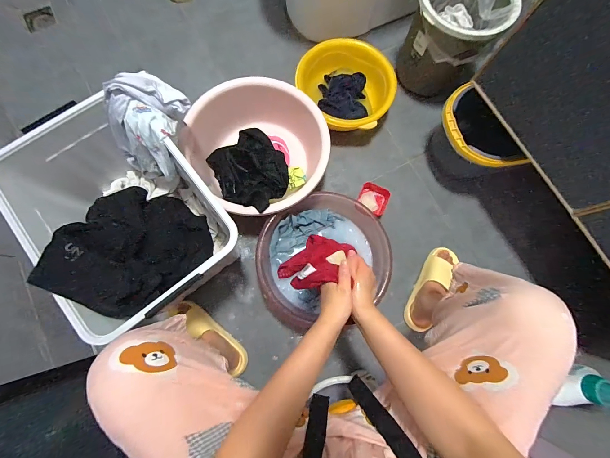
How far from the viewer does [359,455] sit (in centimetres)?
40.4

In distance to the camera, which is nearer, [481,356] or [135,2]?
[481,356]

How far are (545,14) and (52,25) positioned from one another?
1426 mm

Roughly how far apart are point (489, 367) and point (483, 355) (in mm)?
14

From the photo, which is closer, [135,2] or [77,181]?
[77,181]

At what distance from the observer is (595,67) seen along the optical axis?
490mm

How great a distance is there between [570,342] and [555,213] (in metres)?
0.527

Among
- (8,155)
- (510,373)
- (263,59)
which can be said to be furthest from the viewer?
(263,59)

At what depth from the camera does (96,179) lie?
0.724m

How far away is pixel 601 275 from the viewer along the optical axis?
0.665 metres

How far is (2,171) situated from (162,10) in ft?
2.700

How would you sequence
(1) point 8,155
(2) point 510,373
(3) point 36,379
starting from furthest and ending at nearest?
(1) point 8,155 > (3) point 36,379 > (2) point 510,373

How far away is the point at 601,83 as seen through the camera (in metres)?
0.493

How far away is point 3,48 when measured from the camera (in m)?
0.870

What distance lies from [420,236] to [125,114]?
789 mm

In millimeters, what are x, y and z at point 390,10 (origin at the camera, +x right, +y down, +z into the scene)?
(303, -770, 977)

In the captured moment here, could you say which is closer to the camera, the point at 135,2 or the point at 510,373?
the point at 510,373

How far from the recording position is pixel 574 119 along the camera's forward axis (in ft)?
1.811

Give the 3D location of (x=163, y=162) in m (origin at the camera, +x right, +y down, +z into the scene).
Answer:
(-0.317, -0.149, 0.621)

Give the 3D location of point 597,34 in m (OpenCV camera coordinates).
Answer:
(0.494, -0.328, 0.468)

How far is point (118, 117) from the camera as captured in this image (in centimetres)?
57.6

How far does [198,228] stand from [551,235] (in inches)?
38.69

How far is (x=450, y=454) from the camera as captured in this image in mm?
328
